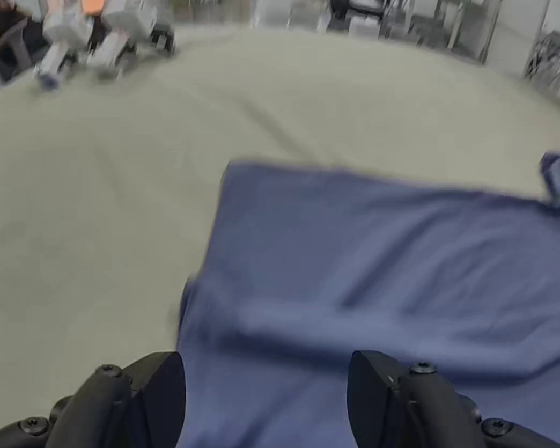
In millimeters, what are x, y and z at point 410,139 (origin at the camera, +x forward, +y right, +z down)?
(400, 187, -120)

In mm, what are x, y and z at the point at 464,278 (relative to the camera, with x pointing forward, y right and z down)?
(245, 169, 50)

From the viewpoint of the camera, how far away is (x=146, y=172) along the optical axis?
316 mm

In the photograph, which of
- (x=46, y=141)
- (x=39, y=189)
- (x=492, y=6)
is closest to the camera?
(x=39, y=189)

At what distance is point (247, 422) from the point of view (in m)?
0.162

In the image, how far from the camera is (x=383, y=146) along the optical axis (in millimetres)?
381

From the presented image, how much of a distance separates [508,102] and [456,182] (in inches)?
21.13

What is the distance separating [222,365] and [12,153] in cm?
45.9

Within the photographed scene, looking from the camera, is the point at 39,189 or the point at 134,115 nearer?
the point at 39,189

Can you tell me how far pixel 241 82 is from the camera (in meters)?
0.499

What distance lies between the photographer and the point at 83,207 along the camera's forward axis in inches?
10.79

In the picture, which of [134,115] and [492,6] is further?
[492,6]

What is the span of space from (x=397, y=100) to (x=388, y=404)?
54.4 centimetres

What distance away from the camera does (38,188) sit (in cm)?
29.2

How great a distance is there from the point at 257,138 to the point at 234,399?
0.967 ft

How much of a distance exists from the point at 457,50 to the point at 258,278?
4.188m

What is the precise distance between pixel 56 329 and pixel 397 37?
13.087 ft

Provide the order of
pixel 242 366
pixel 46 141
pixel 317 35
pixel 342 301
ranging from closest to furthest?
1. pixel 242 366
2. pixel 342 301
3. pixel 46 141
4. pixel 317 35

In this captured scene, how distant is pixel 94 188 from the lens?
29.4cm

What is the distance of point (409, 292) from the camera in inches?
9.16

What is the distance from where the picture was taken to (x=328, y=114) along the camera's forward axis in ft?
1.409

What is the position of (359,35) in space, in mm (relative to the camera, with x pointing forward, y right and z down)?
(2832, 879, -2046)

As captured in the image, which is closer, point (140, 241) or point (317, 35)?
point (140, 241)
